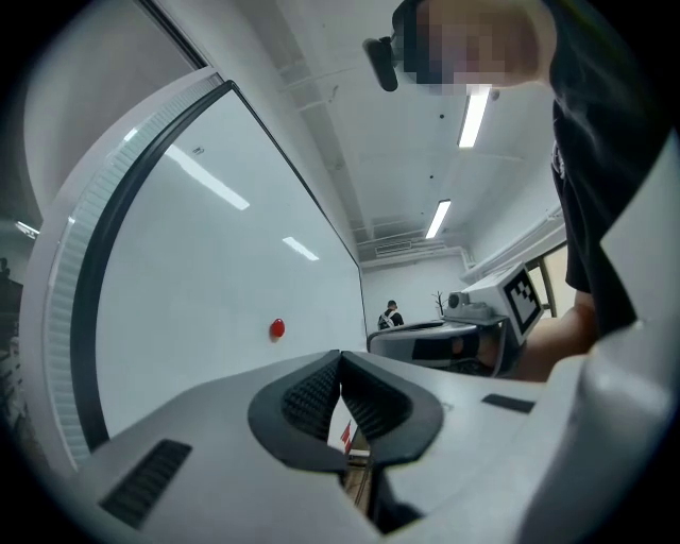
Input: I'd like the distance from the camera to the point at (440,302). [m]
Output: Approximately 3.66 m
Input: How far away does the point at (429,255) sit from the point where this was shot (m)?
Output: Approximately 3.98 m
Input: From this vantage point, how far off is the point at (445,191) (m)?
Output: Approximately 2.66 m
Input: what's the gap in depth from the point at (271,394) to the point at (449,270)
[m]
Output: Approximately 3.80 m
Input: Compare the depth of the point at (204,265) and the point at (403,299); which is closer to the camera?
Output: The point at (204,265)
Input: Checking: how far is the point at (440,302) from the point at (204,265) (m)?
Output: Approximately 4.49 m
